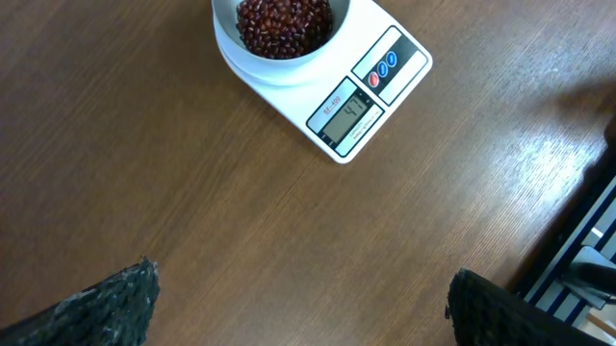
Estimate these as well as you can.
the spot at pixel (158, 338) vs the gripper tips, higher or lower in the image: lower
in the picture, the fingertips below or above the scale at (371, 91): below
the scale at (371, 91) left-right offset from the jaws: right by 6.6 centimeters
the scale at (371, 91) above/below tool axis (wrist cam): up by 0.5 centimeters
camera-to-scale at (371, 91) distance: 33.0 centimeters
